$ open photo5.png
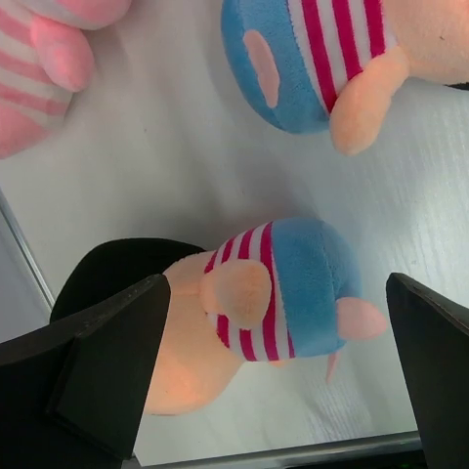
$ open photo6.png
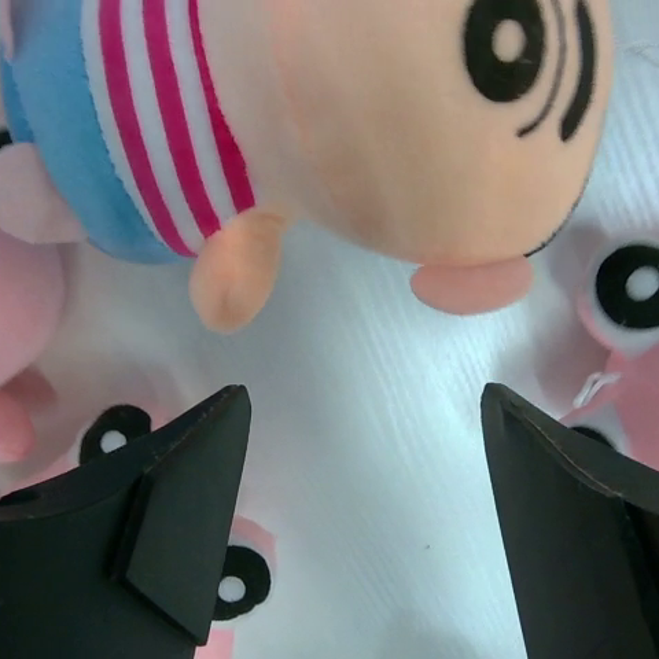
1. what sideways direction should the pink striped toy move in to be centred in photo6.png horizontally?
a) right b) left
b)
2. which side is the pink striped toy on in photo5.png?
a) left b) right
b)
